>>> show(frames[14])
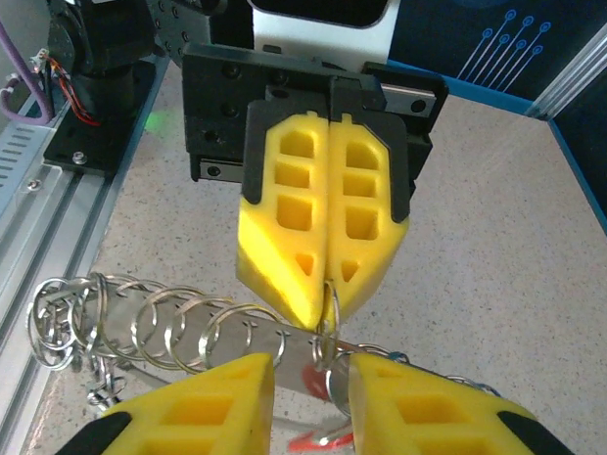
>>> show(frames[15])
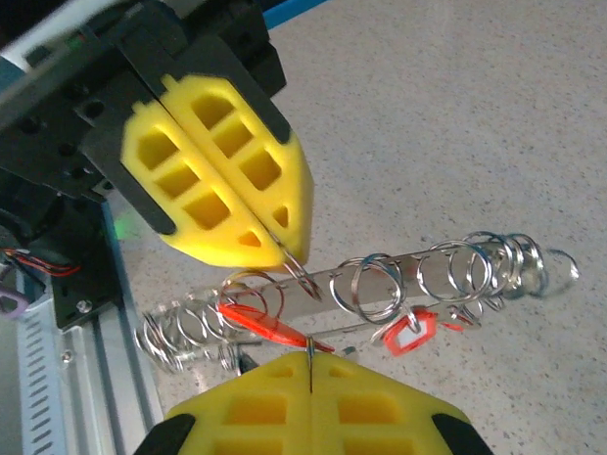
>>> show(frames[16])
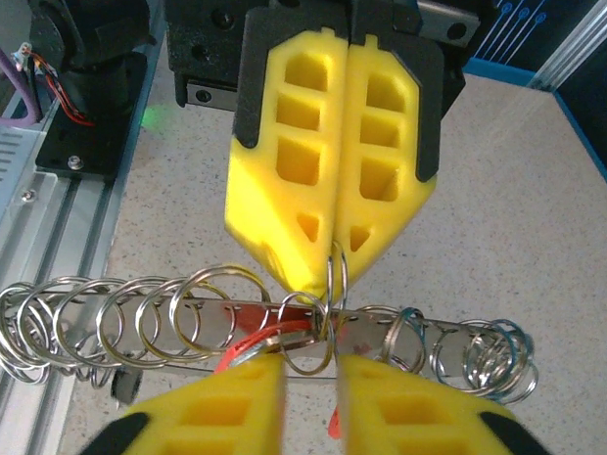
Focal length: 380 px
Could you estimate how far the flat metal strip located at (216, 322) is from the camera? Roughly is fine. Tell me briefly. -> Close to 107mm.
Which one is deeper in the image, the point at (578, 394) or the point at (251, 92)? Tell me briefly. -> The point at (578, 394) is the farther one.
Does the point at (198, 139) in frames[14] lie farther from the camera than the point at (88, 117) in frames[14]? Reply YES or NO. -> NO
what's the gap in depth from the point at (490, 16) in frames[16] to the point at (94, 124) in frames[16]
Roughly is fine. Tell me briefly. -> The point at (94, 124) in frames[16] is 269mm farther back.
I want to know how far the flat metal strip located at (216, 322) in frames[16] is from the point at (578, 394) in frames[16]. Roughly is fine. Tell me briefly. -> I'd say 440mm.
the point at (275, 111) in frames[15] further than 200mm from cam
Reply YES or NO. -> NO
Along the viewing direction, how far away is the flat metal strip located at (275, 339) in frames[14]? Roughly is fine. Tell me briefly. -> About 106mm.
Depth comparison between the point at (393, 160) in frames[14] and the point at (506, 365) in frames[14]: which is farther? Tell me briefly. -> The more distant is the point at (506, 365) in frames[14].
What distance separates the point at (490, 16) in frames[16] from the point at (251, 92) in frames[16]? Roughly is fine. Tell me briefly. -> I'd say 88mm.
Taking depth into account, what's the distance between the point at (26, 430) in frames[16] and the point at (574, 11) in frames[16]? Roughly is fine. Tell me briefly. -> Just about 965mm.
